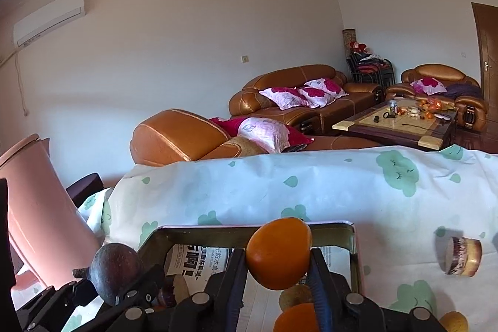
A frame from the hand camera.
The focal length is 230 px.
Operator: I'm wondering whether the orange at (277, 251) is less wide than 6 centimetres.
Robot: yes
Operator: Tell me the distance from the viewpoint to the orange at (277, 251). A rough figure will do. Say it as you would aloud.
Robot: eleven centimetres
